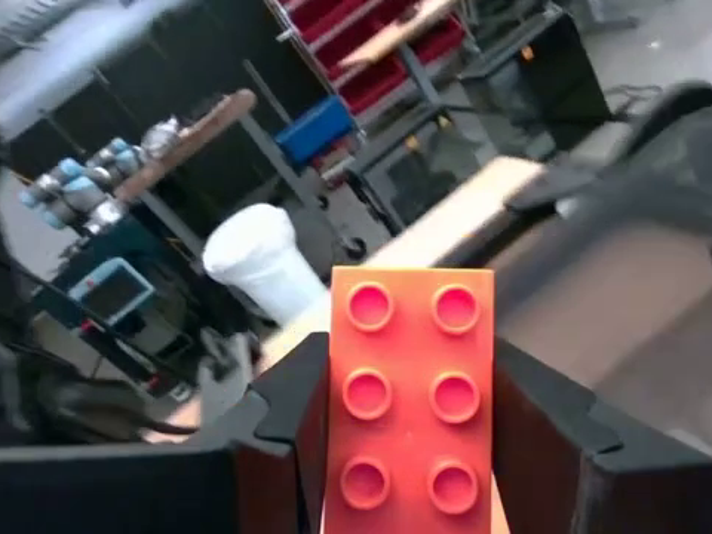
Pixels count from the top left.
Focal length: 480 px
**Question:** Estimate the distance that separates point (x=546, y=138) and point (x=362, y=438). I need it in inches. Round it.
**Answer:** The distance is about 89 inches.

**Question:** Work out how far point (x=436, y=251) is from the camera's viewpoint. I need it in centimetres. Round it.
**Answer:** 40 centimetres, roughly.

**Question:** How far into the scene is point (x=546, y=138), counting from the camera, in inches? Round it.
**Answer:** Around 83 inches.

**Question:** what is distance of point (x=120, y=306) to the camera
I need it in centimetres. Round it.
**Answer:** Point (x=120, y=306) sits about 206 centimetres away.

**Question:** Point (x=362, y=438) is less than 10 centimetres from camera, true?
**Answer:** yes

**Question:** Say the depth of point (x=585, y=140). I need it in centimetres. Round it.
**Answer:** About 206 centimetres.

